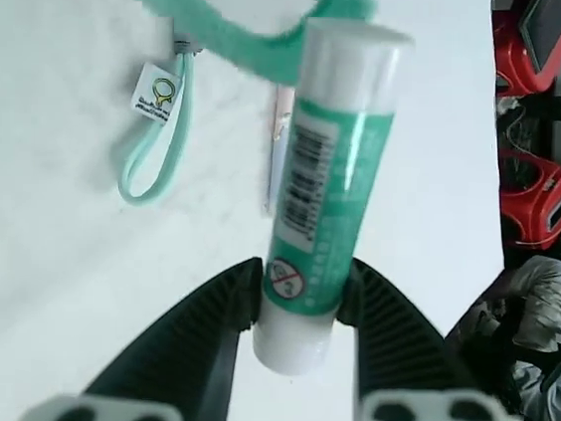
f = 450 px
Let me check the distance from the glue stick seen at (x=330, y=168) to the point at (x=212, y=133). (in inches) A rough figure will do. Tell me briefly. Roughly 10 inches in a straight line.
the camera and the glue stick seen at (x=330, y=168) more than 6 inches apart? no
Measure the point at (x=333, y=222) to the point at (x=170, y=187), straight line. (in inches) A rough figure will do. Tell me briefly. Approximately 10 inches.
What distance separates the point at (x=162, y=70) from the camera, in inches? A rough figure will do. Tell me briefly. I'd estimate 12 inches.
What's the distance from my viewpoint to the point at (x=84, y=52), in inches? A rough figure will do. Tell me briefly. 10 inches.
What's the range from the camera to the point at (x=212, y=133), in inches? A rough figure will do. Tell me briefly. I'd say 13 inches.
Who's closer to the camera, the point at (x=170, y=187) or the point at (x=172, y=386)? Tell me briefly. The point at (x=172, y=386) is closer to the camera.
